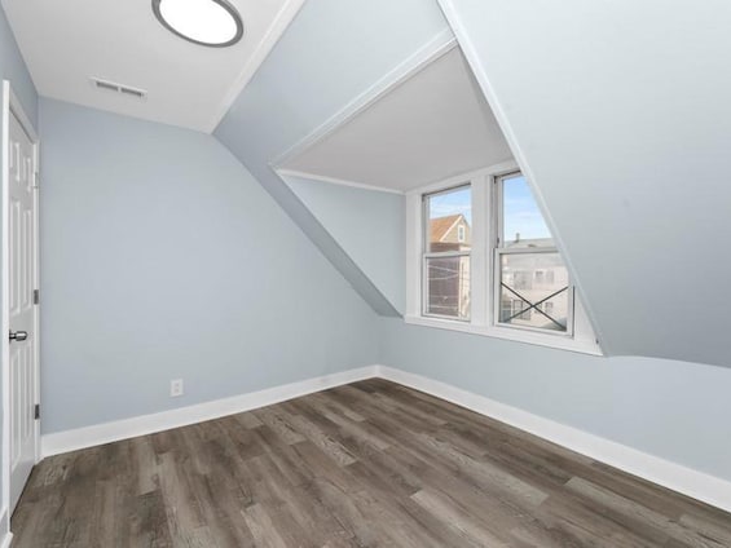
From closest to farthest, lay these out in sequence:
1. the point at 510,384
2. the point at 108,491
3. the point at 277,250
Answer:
1. the point at 108,491
2. the point at 510,384
3. the point at 277,250

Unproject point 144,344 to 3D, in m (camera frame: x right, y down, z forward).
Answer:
(-1.66, 0.53, 2.56)

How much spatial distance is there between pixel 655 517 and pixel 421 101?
7.92 feet

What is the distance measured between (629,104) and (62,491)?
3.20 metres

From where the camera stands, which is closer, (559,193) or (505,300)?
(559,193)

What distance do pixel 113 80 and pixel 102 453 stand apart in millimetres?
2401

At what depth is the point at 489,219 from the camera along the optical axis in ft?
9.36

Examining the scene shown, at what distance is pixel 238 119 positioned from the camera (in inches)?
96.1

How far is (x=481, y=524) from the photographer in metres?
1.68

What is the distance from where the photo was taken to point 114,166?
246 cm

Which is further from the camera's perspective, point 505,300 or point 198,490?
point 505,300

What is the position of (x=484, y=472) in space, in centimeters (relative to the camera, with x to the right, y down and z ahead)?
(73, 121, 209)

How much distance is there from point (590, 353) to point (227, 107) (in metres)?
2.96

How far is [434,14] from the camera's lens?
1.22 m

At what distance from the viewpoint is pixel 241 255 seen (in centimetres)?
299

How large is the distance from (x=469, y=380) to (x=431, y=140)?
79.9 inches

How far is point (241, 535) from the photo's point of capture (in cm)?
161

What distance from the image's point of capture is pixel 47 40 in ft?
5.65

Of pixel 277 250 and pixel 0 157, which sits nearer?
pixel 0 157

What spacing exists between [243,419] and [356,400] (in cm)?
102

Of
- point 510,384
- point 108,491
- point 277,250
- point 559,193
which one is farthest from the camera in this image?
point 277,250

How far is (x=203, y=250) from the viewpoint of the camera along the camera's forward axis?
9.21ft

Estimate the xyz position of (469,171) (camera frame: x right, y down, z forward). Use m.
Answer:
(0.89, -0.88, 2.93)
